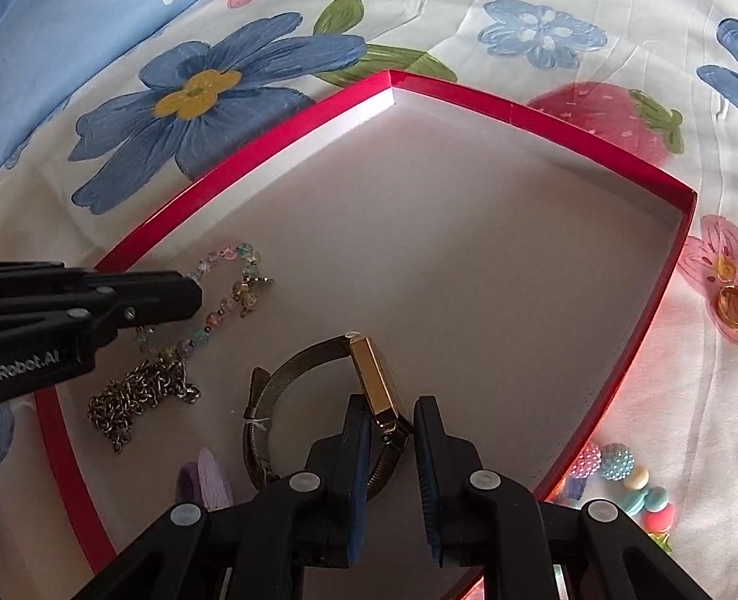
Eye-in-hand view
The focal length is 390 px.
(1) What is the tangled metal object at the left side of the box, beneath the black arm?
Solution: It is a bunched-up metal chain.
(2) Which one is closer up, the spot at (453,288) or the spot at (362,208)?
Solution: the spot at (453,288)
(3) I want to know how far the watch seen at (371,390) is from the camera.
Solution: 11.6cm
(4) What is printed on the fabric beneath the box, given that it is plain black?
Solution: It is white, with flowers and strawberries.
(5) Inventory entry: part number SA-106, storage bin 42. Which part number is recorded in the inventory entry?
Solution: SA-106
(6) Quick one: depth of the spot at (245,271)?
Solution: 18.3cm
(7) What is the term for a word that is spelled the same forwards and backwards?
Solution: Such a word is called a palindrome.
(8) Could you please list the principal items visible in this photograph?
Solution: Watch, chain, beaded jewellery, box, floral fabric, robot grippers.
